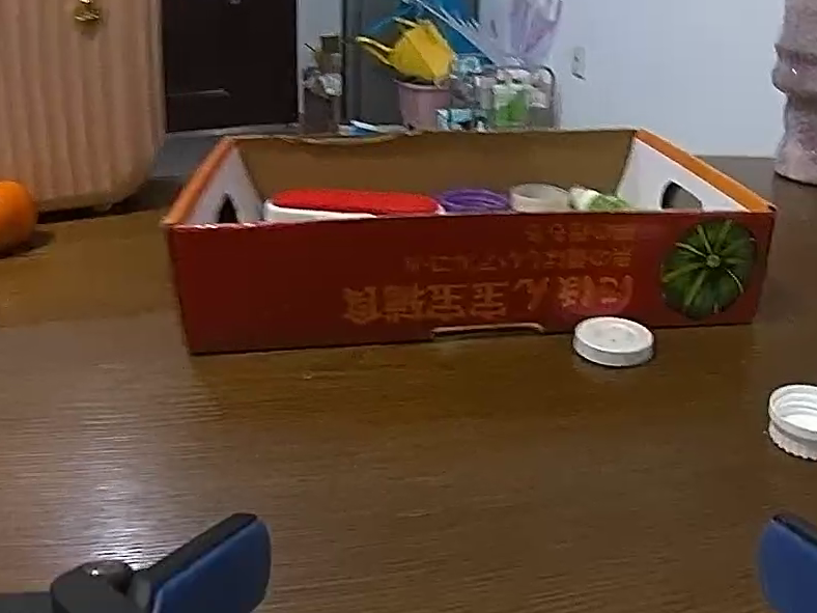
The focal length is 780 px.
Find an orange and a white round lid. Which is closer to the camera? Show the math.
Orange: pixel (0, 215), depth ≈ 49.6 cm
White round lid: pixel (611, 341), depth ≈ 39.7 cm
Compare the depths: 39.7 < 49.6
Answer: white round lid
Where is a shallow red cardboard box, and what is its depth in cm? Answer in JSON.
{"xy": [674, 261], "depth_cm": 41.6}
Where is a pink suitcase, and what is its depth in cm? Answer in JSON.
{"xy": [11, 60], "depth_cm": 51.3}
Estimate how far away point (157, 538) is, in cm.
25.6
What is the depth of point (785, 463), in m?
0.319
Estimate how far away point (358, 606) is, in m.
0.237
